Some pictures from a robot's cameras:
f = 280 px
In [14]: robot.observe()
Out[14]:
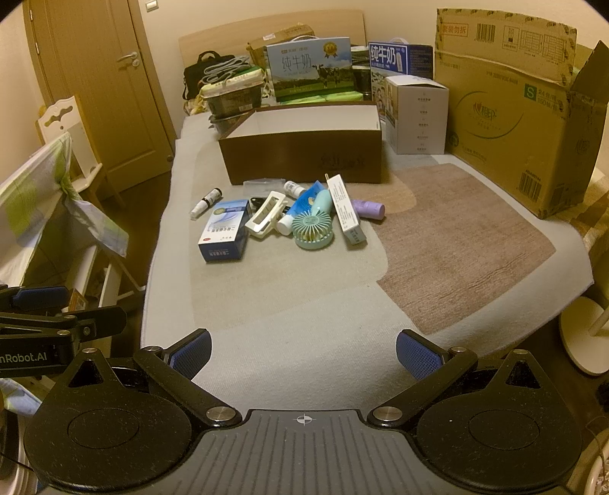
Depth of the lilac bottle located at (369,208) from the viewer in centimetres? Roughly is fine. About 46 centimetres from the camera.
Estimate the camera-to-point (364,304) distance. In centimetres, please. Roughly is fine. It's about 36 centimetres away.
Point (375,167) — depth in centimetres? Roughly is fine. It's about 53 centimetres away.
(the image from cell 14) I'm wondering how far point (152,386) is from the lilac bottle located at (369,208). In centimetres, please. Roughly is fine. 44 centimetres
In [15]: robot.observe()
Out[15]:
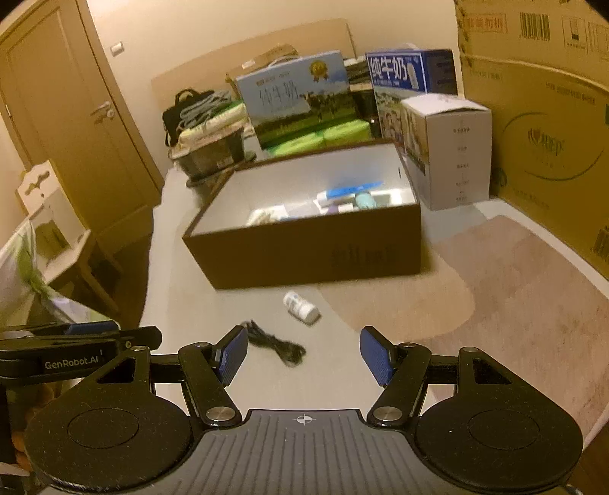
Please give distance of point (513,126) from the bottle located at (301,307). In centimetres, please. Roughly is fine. I'd say 45 centimetres.
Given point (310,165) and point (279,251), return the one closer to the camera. It's point (279,251).
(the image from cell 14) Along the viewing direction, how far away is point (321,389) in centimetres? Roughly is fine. Somewhere near 29 centimetres.
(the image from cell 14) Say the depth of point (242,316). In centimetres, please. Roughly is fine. I'd estimate 37 centimetres.
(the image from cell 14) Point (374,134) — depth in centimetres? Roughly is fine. Around 48 centimetres.
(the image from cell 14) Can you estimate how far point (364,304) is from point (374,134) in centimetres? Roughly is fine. About 32 centimetres.
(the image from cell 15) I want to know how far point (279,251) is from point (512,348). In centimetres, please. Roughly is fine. Estimated: 33 centimetres.
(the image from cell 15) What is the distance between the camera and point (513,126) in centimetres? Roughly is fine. Its depth is about 33 centimetres.
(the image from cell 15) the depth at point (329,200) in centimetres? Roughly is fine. Roughly 55 centimetres from the viewpoint.
